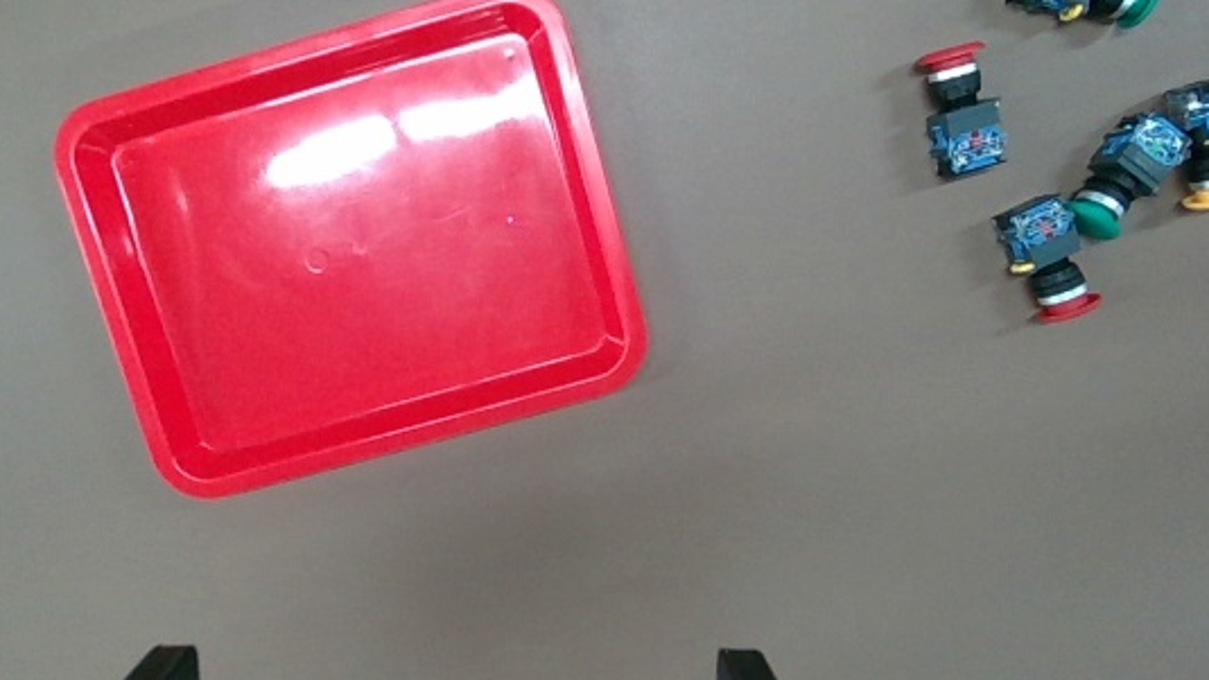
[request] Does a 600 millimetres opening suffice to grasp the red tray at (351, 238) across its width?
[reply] Yes
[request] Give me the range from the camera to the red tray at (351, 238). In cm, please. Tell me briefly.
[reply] The red tray at (351, 238) sits 57.7 centimetres from the camera.
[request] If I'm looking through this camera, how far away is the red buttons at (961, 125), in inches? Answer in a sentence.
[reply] In this image, the depth of the red buttons at (961, 125) is roughly 21.3 inches.
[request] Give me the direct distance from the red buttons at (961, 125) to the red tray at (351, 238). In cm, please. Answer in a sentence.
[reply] Measured in 3D, the distance from the red buttons at (961, 125) to the red tray at (351, 238) is 39.3 centimetres.
